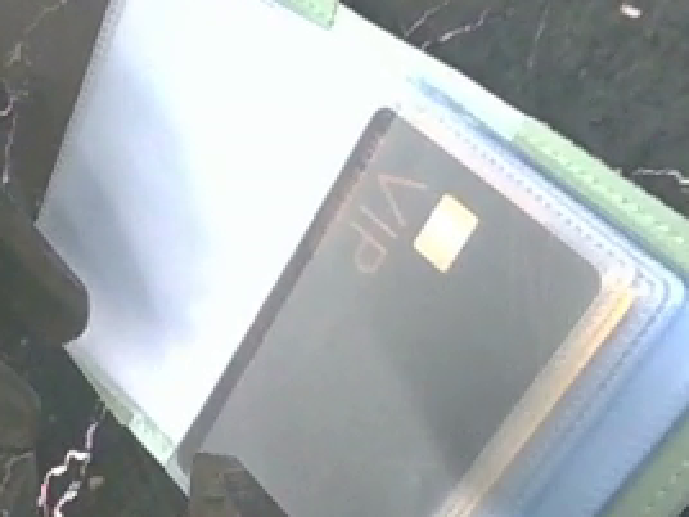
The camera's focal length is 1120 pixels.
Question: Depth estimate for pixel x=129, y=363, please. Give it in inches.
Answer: It's roughly 9.6 inches from the lens.

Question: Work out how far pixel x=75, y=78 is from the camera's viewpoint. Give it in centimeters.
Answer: About 28.1 centimeters from the camera.

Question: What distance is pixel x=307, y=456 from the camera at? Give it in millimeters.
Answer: The depth is 207 millimeters.

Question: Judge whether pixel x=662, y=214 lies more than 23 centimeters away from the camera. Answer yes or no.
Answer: No.

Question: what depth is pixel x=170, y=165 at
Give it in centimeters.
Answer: 23.4 centimeters from the camera.

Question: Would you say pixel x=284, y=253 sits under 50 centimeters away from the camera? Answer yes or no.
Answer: Yes.

